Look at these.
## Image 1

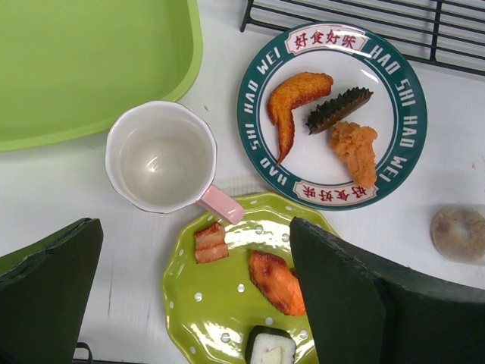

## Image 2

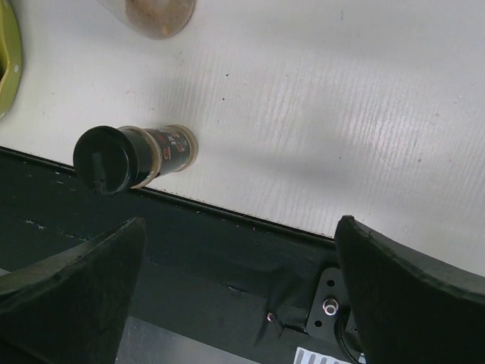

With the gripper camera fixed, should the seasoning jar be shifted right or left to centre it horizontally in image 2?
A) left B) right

B)

